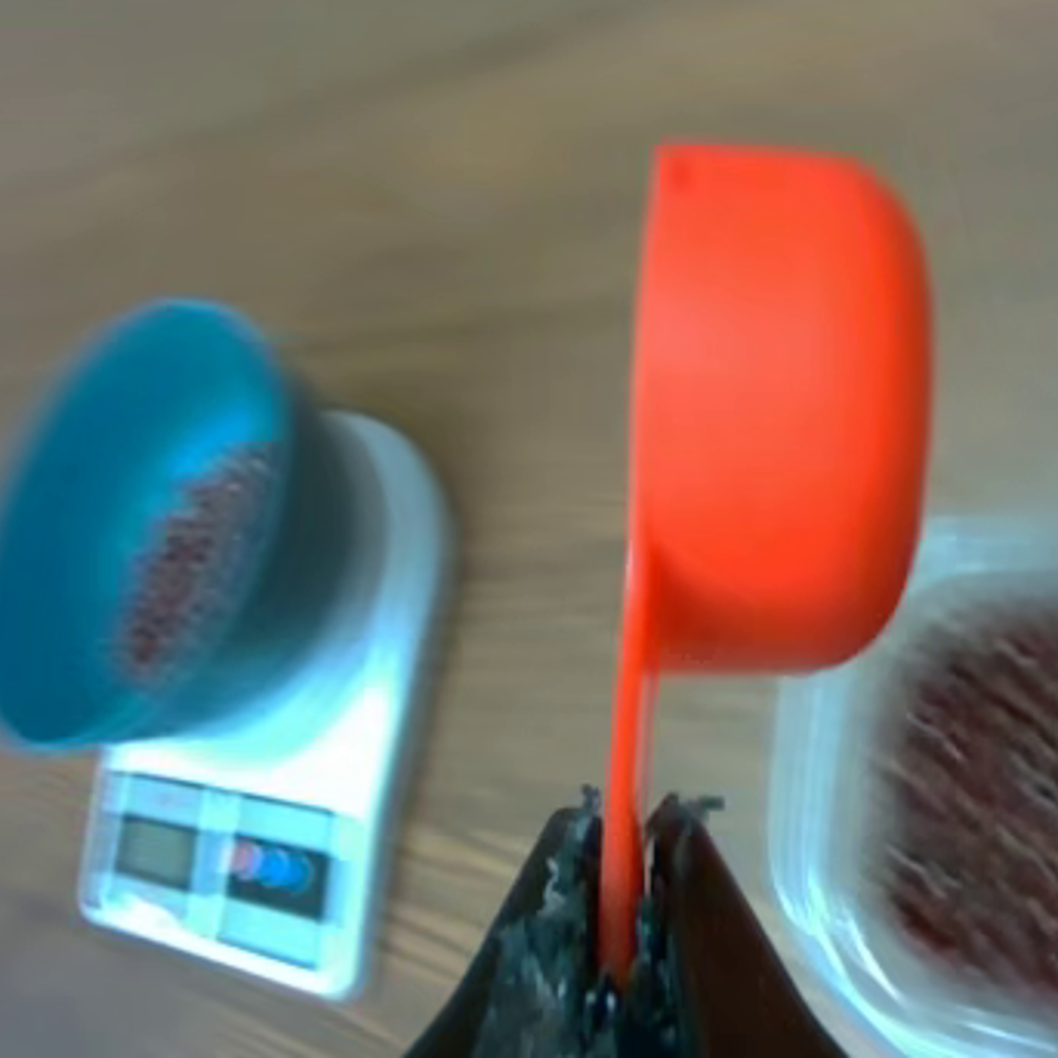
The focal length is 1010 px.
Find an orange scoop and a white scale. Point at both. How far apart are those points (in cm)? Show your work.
Orange scoop: pixel (778, 337), depth ≈ 9.4 cm
White scale: pixel (239, 840), depth ≈ 38.3 cm
Difference across the image ≈ 22.5 cm
Depth difference = 38.3 − 9.4 = 28.9 cm
Total distance = √(difference across the image² + depth difference²) = √(22.5² + 28.9²) = 36.6 cm
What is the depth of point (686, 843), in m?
0.083
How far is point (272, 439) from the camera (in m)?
0.328
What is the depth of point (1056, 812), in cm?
23.7
